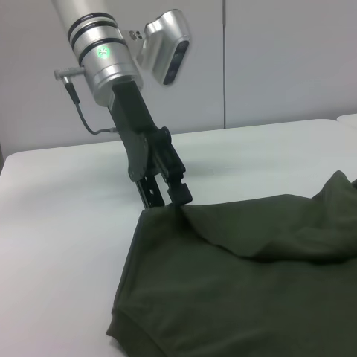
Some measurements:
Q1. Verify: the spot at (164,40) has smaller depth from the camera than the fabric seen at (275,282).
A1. no

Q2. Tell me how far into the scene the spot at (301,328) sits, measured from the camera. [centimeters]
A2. 31.4 centimeters

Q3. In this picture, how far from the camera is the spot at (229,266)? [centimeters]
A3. 39.3 centimeters

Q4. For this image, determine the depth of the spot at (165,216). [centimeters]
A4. 46.0 centimeters

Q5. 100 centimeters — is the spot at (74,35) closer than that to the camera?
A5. yes

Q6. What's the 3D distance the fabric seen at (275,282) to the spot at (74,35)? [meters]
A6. 0.340 meters

